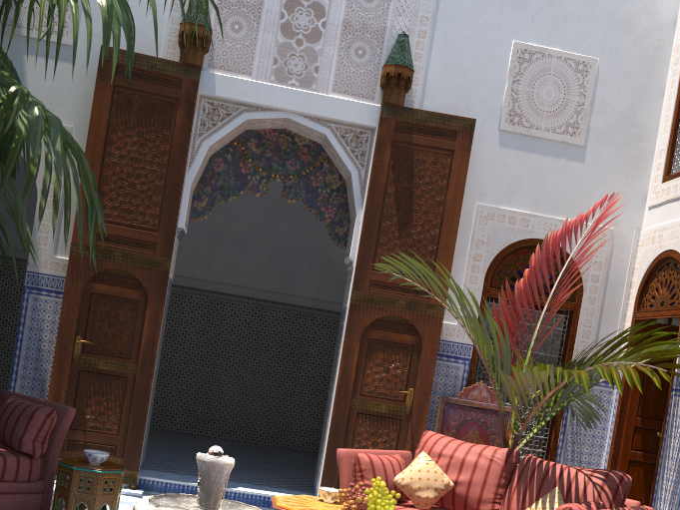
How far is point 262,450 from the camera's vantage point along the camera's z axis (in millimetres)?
7444

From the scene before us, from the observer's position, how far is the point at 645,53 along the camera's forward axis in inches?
226

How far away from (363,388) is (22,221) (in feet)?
7.07

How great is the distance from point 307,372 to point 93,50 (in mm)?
3704

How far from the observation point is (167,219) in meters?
5.19

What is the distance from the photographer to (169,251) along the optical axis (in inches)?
204

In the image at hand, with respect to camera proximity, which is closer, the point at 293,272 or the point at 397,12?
the point at 397,12

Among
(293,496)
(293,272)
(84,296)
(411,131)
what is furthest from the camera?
(293,272)

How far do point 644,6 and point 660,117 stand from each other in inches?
27.2

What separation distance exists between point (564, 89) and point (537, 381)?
232cm

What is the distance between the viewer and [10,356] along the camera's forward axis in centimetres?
773

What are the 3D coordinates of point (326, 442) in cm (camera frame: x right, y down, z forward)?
(-9, 114, 524)

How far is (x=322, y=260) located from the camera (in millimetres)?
8146

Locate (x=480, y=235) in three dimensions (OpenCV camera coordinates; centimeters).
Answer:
(87, -12, 549)

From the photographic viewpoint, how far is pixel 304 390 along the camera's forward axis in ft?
26.3

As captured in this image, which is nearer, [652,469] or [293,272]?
[652,469]

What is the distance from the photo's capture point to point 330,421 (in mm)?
5247

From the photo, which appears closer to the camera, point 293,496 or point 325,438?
point 293,496

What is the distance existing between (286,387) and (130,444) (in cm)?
305

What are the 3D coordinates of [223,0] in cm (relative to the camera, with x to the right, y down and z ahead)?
(-69, -148, 544)

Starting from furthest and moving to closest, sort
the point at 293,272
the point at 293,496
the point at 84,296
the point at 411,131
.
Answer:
the point at 293,272 > the point at 411,131 > the point at 84,296 > the point at 293,496

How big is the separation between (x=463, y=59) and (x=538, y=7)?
0.58 m

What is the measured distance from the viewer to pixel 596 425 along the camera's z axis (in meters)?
5.29
